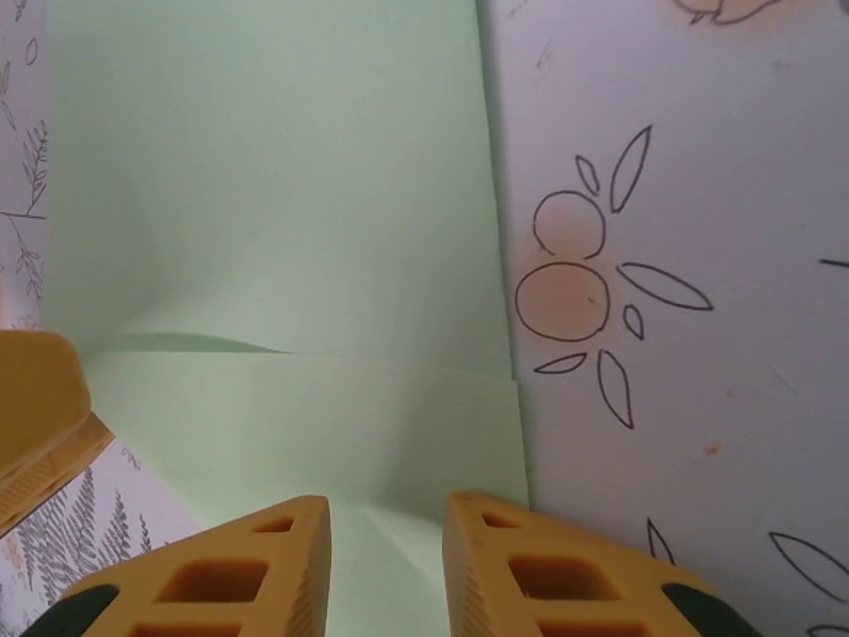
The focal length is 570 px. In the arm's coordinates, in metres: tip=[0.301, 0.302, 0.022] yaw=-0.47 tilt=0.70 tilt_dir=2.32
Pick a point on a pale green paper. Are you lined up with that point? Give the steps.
Pale green paper: pixel (243, 432)
Going straight down, the gripper lands at: (412, 505)
Error right in the image ≈ -0.042 m
Error up in the image ≈ 0.002 m
Image right, in the arm's axes = (cos(yaw), sin(yaw)) = (cos(-0.47), sin(-0.47)) = (0.892, -0.453)
Image up, in the arm's axes = (-sin(yaw), cos(yaw)) = (0.453, 0.892)
Move = error right · image right + error up · image up = -0.042 · (0.892, -0.453) + 0.002 · (0.453, 0.892) = (-0.037, 0.021) m
Target = tip + move = (0.301, 0.302) + (-0.037, 0.021) = (0.264, 0.323) m
Distance to move = √((-0.037)² + 0.021²) = 0.043 m
Lined up (within 0.02 m)? 0.043 ≥ 0.02, so no
